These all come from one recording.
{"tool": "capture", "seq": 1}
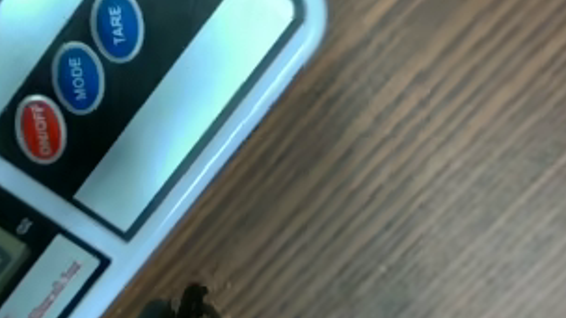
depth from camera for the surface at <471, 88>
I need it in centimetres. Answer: Somewhere near 15.7 cm.
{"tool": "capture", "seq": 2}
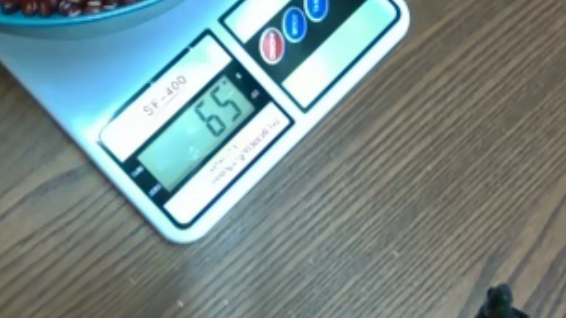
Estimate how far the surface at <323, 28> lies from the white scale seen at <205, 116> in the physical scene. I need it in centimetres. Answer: Roughly 6.6 cm in a straight line.
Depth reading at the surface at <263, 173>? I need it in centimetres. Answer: Its depth is about 26.2 cm.
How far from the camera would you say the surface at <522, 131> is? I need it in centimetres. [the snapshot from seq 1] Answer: It's roughly 16.1 cm from the lens.
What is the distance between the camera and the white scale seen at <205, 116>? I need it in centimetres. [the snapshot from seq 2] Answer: Roughly 25.5 cm.
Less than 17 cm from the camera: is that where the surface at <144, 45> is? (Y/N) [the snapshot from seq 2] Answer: N
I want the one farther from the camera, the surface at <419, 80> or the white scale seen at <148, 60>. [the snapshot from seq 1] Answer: The surface at <419, 80> is farther.
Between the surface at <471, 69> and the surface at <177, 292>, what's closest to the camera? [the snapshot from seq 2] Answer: Should be the surface at <177, 292>.
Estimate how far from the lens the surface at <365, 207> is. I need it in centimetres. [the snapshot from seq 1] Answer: The camera is 16.1 cm from the surface at <365, 207>.
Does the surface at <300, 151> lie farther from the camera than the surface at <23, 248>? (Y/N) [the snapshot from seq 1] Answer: Y
